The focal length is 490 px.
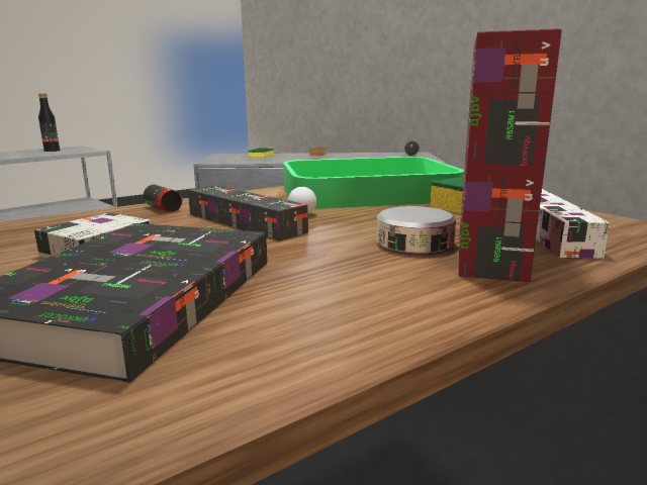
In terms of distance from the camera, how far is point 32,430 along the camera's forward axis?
0.25 metres

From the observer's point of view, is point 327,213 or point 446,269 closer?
point 446,269

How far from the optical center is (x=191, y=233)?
47.6 centimetres

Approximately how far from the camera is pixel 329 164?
2.972ft

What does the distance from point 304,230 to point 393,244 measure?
125 mm

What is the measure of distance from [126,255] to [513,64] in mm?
354

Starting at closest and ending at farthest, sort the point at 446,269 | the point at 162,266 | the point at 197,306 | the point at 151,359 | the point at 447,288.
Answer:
the point at 151,359
the point at 197,306
the point at 162,266
the point at 447,288
the point at 446,269

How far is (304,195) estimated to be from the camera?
0.65 meters

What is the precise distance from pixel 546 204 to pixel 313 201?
0.944 feet

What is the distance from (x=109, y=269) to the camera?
0.38 metres

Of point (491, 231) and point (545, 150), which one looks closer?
point (545, 150)

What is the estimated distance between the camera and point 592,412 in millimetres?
1513

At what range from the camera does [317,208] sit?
2.355 feet

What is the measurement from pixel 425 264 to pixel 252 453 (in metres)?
0.29

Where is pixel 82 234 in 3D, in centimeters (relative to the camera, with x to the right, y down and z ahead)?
(-23.9, -0.8, 48.4)

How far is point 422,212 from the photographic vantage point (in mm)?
540

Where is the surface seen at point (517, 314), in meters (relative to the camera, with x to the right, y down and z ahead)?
(0.147, 0.055, 0.371)
